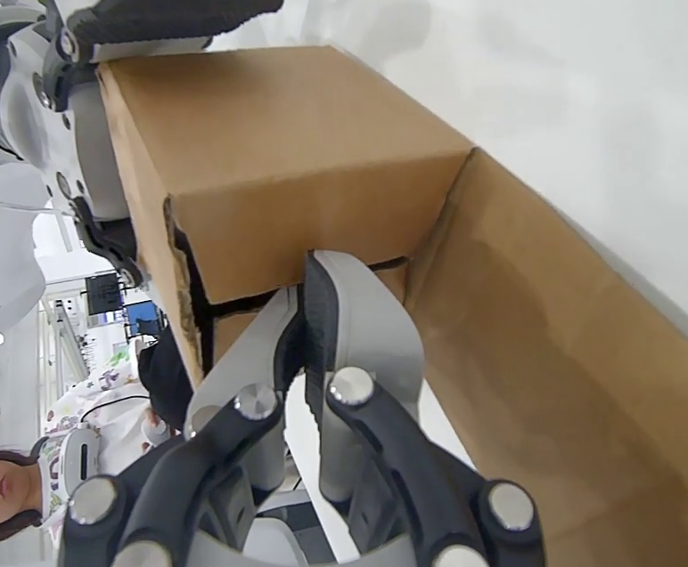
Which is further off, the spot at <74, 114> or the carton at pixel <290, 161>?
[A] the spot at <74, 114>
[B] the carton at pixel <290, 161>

[A]

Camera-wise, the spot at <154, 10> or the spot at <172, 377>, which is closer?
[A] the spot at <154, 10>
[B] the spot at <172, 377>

[A]

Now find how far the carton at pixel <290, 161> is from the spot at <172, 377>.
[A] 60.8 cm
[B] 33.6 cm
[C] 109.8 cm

[A]

